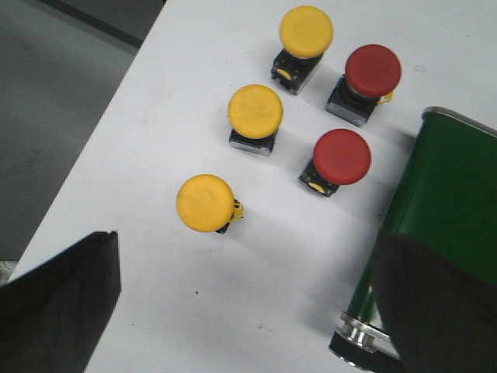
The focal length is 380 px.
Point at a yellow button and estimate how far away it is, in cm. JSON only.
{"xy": [306, 27], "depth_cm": 26.8}
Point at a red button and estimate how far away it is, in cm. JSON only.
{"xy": [342, 153], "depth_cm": 25.3}
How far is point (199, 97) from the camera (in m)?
0.337
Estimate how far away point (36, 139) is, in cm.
111.1
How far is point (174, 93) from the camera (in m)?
0.338
